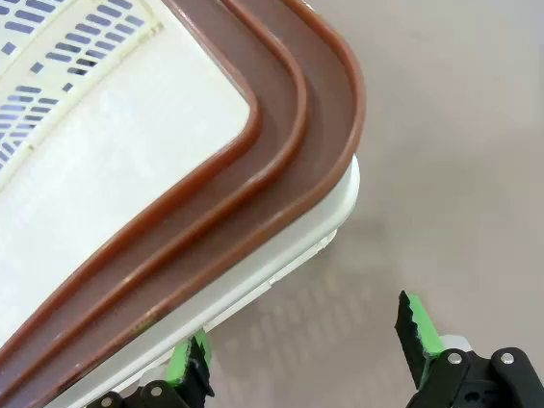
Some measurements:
The surface at column 105, row 130 has a depth from the camera of 283mm.
The surface at column 3, row 153 is at a depth of 268mm.
Along the camera's viewing axis, the surface at column 375, row 13 is 260mm out.
The estimated distance from the surface at column 476, row 259 to the surface at column 83, row 218 is 318mm.
